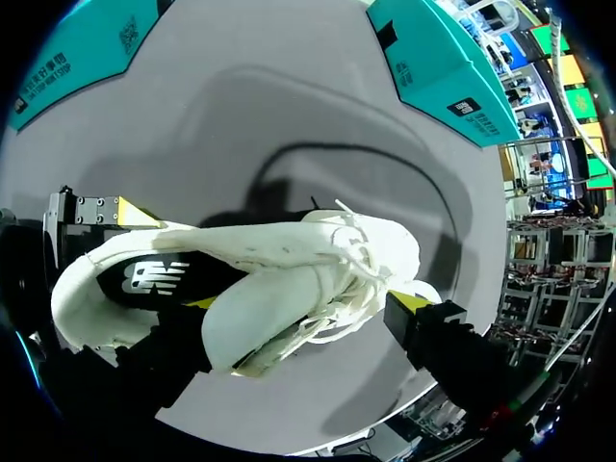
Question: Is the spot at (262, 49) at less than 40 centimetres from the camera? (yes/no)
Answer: Yes.

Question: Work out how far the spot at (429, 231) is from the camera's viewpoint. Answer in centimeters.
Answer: 27.4 centimetres.

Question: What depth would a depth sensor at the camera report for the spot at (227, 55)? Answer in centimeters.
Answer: 16.6 centimetres.

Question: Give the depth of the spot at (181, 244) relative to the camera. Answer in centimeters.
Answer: 11.4 centimetres.

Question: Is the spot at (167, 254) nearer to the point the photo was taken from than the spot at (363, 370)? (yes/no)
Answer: Yes.

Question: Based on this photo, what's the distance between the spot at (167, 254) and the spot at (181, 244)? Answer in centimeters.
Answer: 1.5 centimetres.

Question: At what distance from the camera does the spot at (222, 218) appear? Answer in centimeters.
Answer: 17.0 centimetres.

